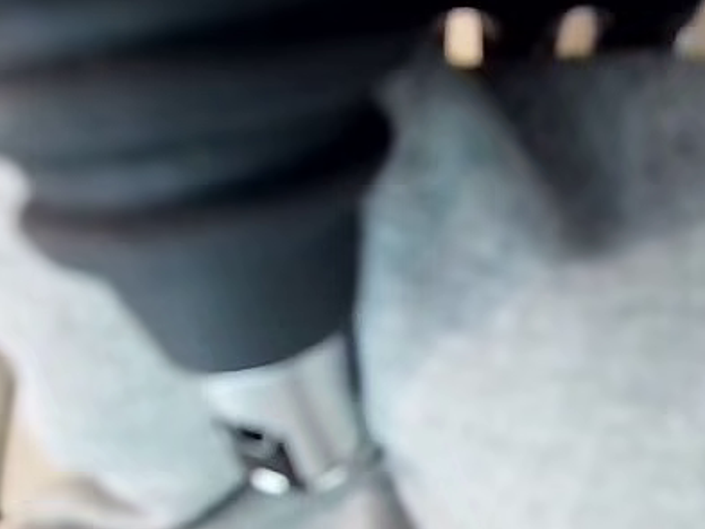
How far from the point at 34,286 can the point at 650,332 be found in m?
0.075

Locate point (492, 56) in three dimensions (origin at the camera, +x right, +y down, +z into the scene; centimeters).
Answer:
(2.0, -2.9, 7.6)

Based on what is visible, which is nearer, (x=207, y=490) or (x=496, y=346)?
(x=496, y=346)

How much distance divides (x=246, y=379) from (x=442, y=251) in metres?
0.027

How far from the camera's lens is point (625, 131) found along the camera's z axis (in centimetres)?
6.1

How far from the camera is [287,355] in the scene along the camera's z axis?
6.3 centimetres

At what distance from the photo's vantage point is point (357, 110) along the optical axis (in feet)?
0.175

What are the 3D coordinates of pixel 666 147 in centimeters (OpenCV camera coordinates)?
(3.5, -1.3, 5.8)

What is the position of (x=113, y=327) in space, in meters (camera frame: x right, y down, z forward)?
(-0.031, 0.008, 0.076)

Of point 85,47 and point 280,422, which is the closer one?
point 85,47

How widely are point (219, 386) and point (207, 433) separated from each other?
29mm

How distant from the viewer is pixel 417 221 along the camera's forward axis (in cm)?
6.3

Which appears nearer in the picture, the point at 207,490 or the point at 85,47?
the point at 85,47

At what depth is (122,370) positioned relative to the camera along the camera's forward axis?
7.9cm

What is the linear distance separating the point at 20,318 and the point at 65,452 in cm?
2.8

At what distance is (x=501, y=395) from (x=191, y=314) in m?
0.034

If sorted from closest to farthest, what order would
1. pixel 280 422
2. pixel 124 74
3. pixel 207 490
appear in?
pixel 124 74 → pixel 280 422 → pixel 207 490

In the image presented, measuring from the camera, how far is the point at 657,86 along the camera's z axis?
0.060 meters

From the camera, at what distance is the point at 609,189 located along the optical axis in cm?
5.9

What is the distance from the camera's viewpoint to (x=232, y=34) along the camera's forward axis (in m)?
0.046

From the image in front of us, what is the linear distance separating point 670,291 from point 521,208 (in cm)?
1.8

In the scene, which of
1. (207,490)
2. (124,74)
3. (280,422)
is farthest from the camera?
(207,490)

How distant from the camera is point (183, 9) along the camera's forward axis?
1.77 inches
